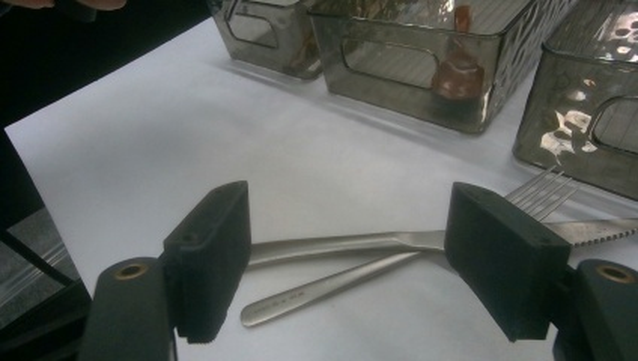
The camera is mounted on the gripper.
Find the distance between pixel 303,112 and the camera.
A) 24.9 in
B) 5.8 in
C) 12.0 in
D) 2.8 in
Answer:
C
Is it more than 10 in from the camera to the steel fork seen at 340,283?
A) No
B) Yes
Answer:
A
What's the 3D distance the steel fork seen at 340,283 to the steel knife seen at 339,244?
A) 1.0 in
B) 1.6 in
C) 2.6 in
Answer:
A
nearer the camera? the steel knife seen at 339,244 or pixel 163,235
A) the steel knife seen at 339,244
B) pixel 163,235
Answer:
A
